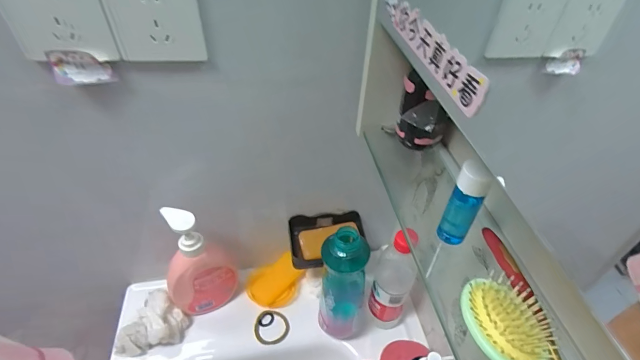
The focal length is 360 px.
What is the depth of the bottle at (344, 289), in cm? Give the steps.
Endpoints: (346, 225), (343, 339)
True size: about 17.5 cm
Size in the image = sqrt((346 - 343)^2 + (339 - 225)^2) = 114 px
Depth = focal length * true size / size in the image = 360 * 17.5 / 114 = 55.3 cm
